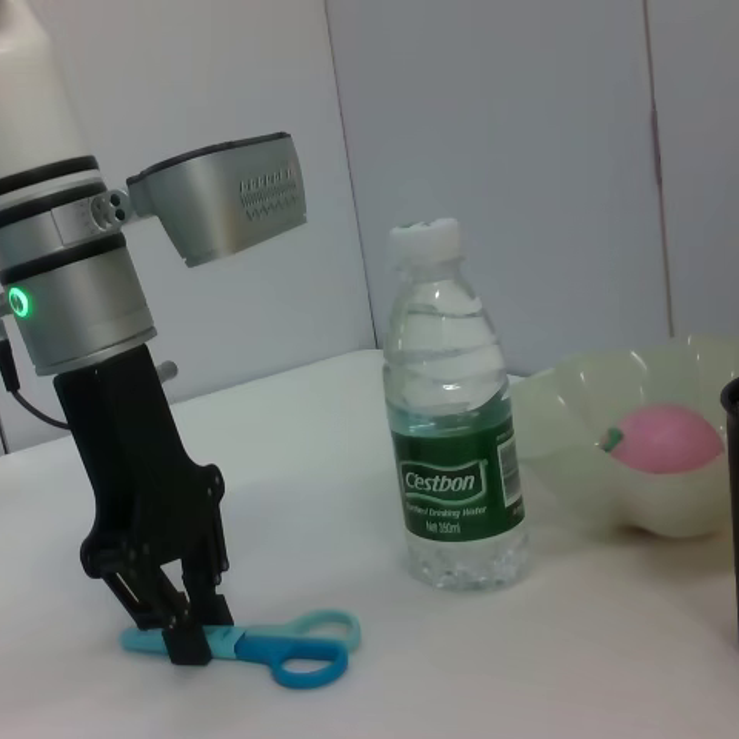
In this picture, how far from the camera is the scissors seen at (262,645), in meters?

0.429 meters.

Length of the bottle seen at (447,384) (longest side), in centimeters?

17.5 centimeters.

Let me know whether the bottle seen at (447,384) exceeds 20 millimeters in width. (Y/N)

Y.

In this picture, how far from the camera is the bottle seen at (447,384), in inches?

16.8 inches.

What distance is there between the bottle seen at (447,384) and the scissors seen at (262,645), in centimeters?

14.7 centimeters.

